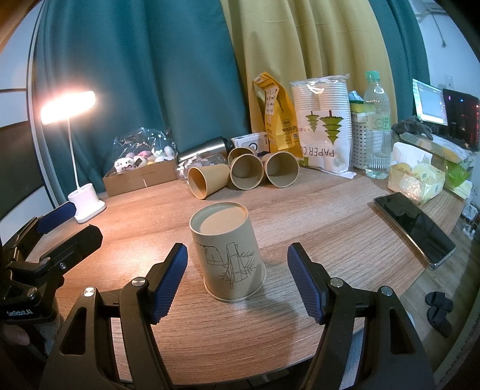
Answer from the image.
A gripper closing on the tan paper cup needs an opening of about 6 cm.
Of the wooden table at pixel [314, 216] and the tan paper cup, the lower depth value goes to the tan paper cup.
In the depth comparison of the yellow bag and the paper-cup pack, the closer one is the paper-cup pack.
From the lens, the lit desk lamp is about 38 cm away.
